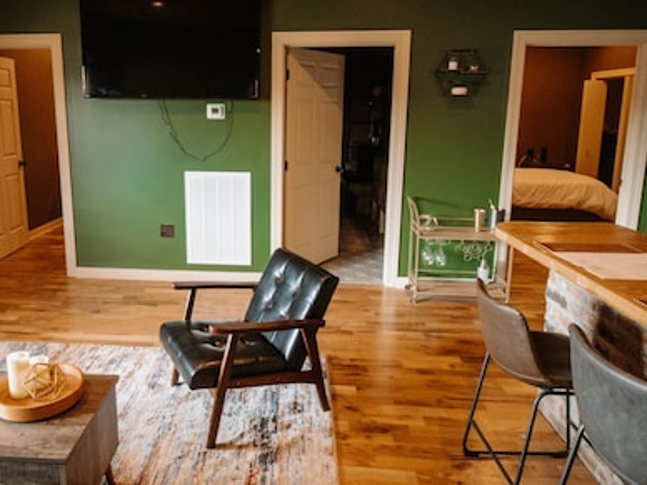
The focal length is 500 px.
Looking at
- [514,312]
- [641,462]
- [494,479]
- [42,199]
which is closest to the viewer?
[641,462]

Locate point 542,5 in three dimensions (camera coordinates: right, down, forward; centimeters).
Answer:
(169, -186, 404)

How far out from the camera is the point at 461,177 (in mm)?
4338

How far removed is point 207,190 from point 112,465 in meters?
2.57

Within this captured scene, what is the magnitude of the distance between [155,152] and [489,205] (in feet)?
9.41

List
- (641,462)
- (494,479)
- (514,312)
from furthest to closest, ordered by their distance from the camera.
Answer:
(494,479) → (514,312) → (641,462)

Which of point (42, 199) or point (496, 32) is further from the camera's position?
point (42, 199)

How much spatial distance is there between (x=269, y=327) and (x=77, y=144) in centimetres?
297

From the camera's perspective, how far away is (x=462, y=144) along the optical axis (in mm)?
4276

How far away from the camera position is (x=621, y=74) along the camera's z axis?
24.3 ft

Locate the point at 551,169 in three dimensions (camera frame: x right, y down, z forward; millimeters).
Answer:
(3211, -1079, 7616)

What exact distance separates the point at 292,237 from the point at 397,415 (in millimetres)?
2216

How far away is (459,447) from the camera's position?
246cm

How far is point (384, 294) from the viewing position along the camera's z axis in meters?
4.34

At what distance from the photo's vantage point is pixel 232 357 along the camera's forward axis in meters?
2.22

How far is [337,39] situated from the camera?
4029 mm

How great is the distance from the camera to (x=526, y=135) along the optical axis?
345 inches

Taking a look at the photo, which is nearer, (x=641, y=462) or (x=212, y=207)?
(x=641, y=462)

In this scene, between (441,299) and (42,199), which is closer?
(441,299)

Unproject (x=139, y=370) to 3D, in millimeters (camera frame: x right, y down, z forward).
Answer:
(-1090, 751, 2883)

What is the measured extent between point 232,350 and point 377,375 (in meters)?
1.13

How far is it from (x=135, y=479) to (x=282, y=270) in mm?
1180

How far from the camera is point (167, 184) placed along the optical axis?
426 centimetres
